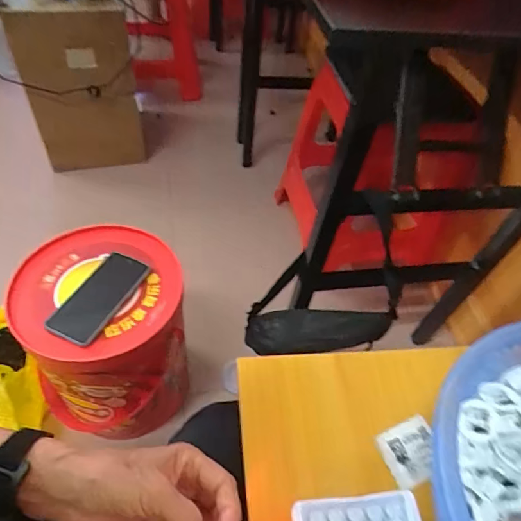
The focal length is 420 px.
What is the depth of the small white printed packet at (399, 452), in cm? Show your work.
Edge pixels: (397, 424), (425, 482)
Physical size across the view ≈ 5.9 cm
Size in the image = √((425 - 397)² + (482 - 424)²) = 64 px
Distance = focal length × physical size / size in the image = 420 × 5.9 / 64 = 38.7 cm
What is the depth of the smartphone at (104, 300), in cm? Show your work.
Edge pixels: (136, 259), (63, 339)
Physical size across the view ≈ 16.3 cm
Size in the image = √((136 - 63)² + (339 - 259)²) = 108 px
Distance = focal length × physical size / size in the image = 420 × 16.3 / 108 = 63.4 cm
